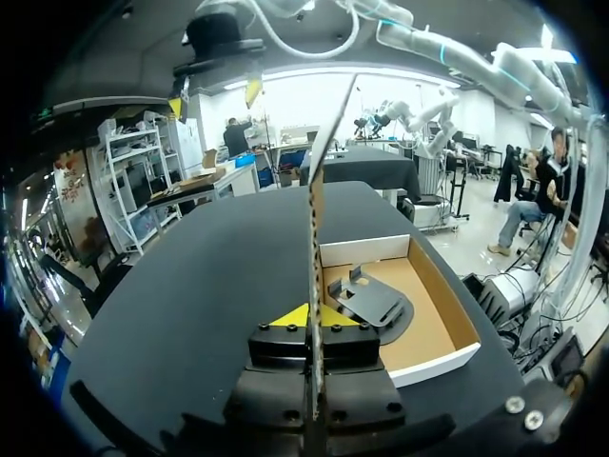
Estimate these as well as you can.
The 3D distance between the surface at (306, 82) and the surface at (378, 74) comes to 1.63 meters.
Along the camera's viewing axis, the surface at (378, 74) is 3.24 meters out.
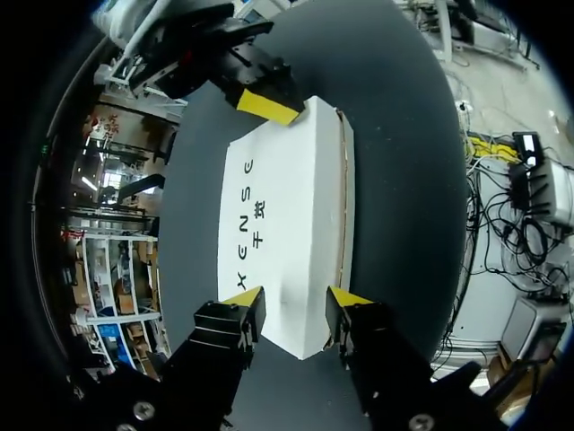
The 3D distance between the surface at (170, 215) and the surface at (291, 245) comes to 0.47 meters.
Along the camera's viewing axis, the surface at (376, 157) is 0.16 meters out.
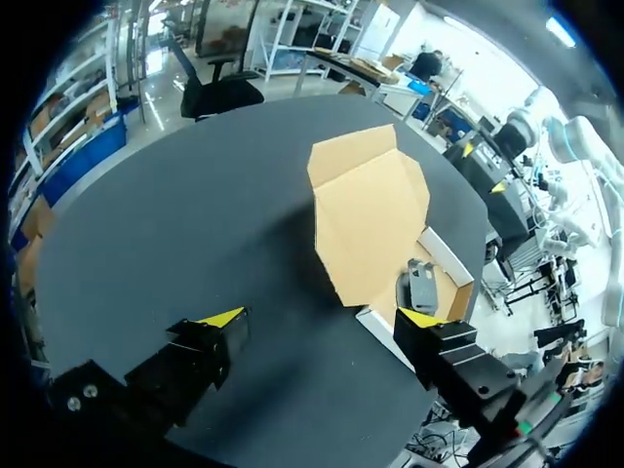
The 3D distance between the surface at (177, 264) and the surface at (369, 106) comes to 0.75 meters.
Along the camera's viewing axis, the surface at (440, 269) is 0.34 meters out.
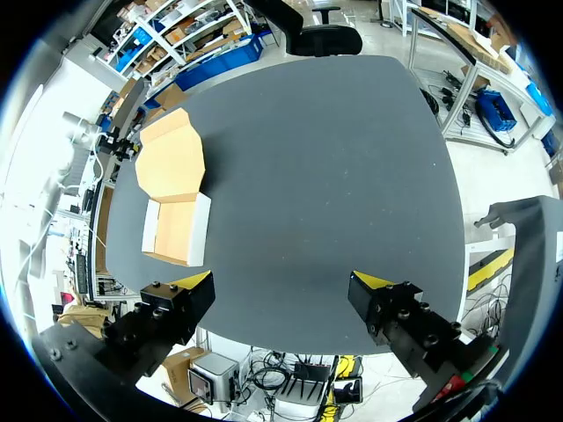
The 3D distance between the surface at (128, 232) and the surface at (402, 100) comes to 0.88 meters.
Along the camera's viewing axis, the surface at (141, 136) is 0.34 meters out.
